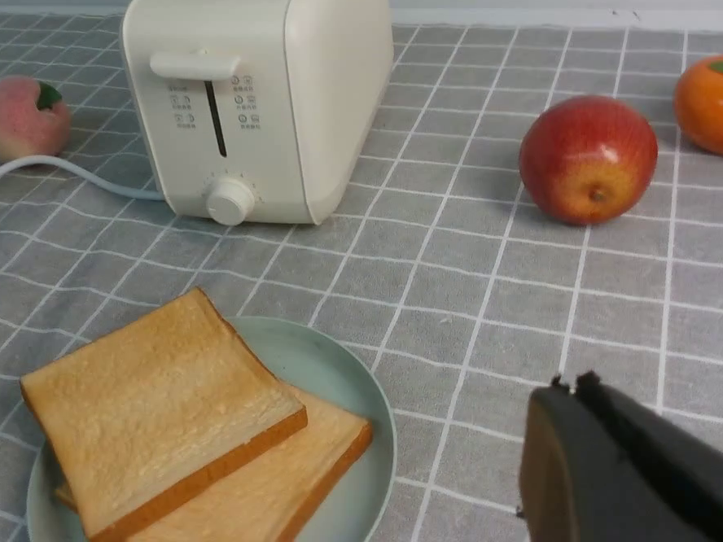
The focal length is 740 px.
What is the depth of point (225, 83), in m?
0.45
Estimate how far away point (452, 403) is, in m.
0.40
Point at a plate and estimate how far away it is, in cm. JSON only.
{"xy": [305, 357], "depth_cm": 42.9}
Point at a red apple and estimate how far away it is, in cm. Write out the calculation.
Position in the image: (588, 158)
Edge pixels: (552, 216), (622, 102)
Size in the image = √((622 − 552)² + (216 − 102)²) = 134 px
Real size ≈ 8.0 cm
Distance from the camera = focal length × real size ÷ size in the image = 740 × 8.0 ÷ 134 = 44.2 cm
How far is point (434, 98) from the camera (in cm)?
64.6
